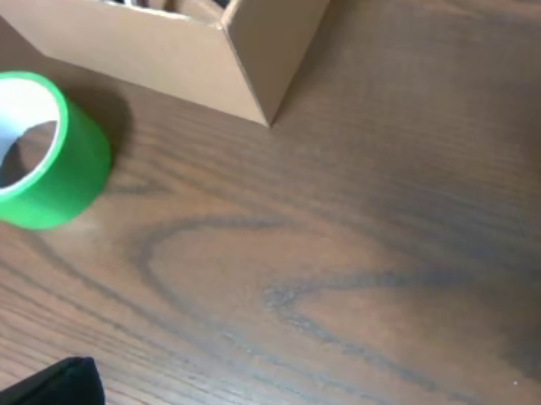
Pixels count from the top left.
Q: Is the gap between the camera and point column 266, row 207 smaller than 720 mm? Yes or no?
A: yes
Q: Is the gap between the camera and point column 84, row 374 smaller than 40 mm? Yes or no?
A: no
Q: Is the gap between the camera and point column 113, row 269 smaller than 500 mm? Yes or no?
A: yes
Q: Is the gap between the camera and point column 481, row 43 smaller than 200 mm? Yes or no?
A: no
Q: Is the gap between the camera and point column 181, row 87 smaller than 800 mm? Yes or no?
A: yes
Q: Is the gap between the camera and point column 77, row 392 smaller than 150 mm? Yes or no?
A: yes
